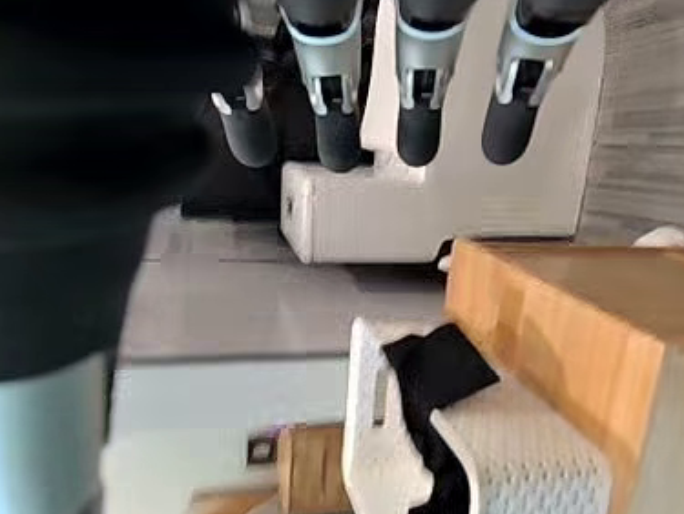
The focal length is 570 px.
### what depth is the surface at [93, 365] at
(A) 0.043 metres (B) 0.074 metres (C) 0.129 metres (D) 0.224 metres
B

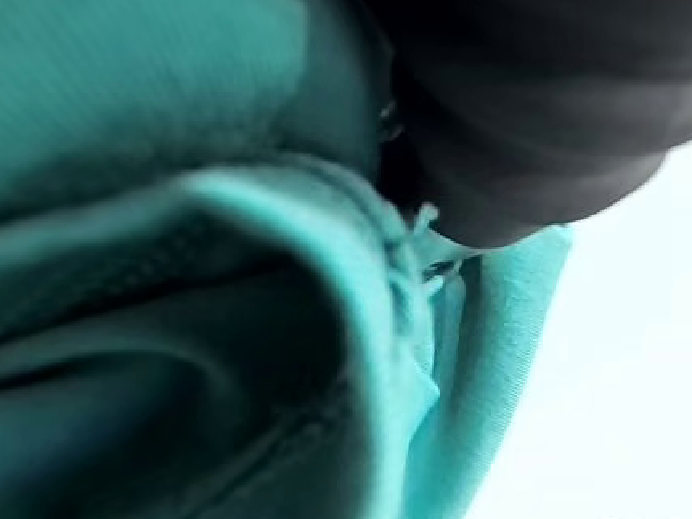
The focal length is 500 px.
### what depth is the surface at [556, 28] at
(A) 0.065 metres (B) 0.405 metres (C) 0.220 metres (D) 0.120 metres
A

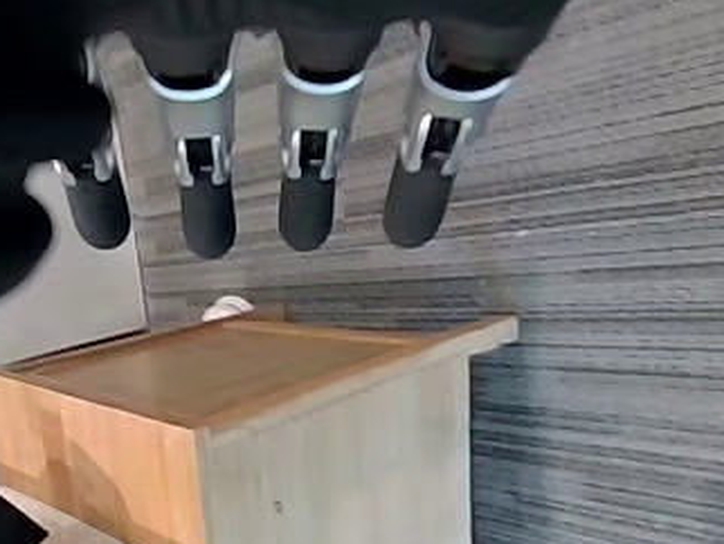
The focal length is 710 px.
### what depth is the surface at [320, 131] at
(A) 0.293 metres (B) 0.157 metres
B

